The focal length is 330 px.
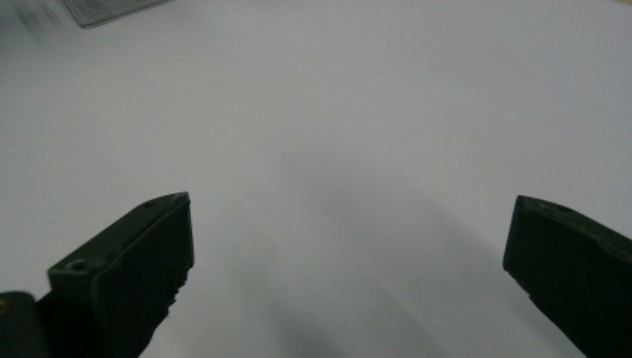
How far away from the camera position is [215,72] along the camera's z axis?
0.23 meters

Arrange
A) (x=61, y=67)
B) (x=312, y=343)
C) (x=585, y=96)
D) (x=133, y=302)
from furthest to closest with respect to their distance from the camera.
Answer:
(x=61, y=67), (x=585, y=96), (x=312, y=343), (x=133, y=302)

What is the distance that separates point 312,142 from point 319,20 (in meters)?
0.15

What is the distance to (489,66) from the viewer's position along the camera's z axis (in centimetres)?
22.9

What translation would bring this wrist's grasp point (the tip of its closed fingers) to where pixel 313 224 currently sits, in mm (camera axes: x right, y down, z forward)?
(-10, 15, 42)

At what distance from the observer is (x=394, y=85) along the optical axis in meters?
0.22

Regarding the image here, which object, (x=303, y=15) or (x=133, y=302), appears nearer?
(x=133, y=302)

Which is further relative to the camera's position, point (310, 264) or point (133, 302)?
point (310, 264)

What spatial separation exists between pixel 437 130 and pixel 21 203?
22.9cm

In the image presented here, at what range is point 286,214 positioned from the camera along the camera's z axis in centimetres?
15.8

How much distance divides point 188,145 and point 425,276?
0.475 ft

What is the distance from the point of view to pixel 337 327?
12.5 cm

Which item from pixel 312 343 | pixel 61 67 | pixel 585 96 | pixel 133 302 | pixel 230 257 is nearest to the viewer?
pixel 133 302

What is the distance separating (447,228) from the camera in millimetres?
151

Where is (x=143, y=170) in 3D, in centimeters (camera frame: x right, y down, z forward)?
(-9.5, -0.4, 17.8)

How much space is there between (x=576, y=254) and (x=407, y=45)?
21.6cm

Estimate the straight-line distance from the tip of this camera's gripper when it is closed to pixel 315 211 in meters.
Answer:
0.05

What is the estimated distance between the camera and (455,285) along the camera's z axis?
0.13 meters

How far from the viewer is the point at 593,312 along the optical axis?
0.220ft

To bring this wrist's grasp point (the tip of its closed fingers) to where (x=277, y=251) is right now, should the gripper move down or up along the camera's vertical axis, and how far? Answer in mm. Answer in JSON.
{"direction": "down", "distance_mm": 26}

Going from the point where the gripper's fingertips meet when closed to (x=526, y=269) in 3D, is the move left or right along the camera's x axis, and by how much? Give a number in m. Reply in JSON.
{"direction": "right", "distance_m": 0.046}

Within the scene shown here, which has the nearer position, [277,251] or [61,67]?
[277,251]

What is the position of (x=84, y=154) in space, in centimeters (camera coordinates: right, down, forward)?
(-13.5, -1.4, 18.7)

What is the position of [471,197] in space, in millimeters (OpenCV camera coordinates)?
(78, 9, 161)

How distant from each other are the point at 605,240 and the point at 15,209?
0.769 ft

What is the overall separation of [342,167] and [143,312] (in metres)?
0.12

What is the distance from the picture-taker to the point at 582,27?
25.9 centimetres
